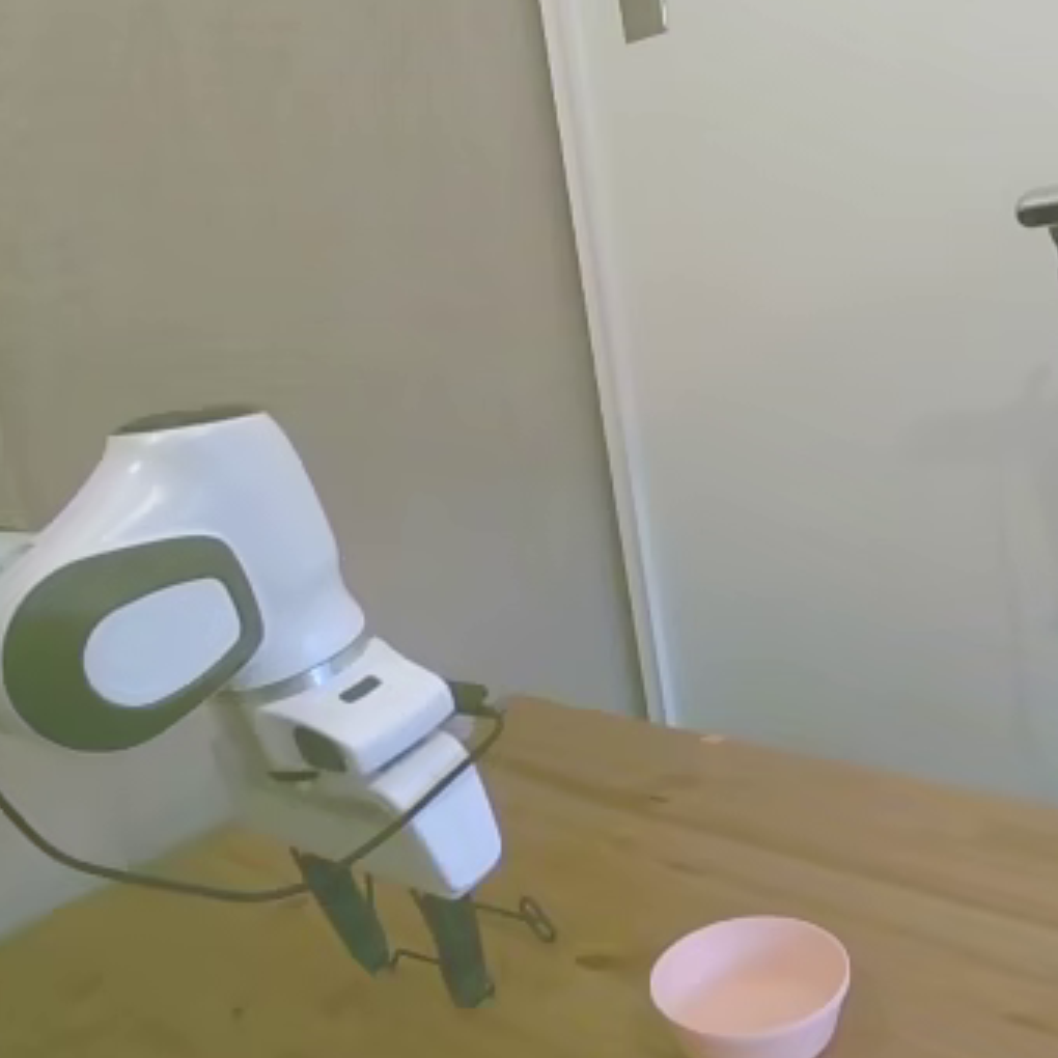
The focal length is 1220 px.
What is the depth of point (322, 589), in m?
0.604
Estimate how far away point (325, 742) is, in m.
0.585
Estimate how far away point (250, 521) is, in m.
0.572
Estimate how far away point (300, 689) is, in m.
0.598
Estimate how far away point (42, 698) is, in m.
0.503
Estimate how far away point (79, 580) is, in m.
0.508
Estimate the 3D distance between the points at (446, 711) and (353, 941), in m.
0.204
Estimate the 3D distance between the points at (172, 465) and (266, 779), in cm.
21.2
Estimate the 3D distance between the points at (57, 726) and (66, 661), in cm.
3.1
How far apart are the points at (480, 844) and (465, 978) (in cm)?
10.6
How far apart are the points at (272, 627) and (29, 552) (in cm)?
10.7
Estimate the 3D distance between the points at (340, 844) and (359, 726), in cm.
11.2
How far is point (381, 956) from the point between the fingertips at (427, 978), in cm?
4.1
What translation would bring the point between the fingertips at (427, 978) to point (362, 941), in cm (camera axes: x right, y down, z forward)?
-4.1, -1.8, 1.3
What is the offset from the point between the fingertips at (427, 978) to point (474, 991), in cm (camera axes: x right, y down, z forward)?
3.4, -0.5, -3.5
